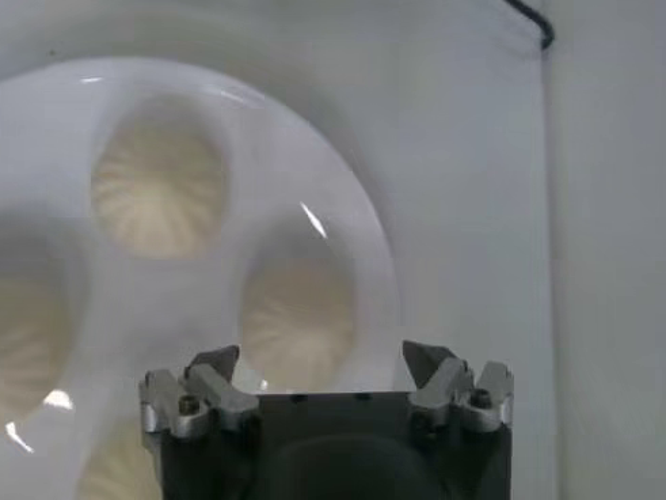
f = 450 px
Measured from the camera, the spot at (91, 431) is 0.259 meters away.
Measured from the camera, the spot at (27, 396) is 0.246 meters away.
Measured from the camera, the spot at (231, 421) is 0.145 meters away.
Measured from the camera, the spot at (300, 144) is 0.307 meters away.
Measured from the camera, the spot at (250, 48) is 0.318 meters away.
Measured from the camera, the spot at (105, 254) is 0.270 meters away.
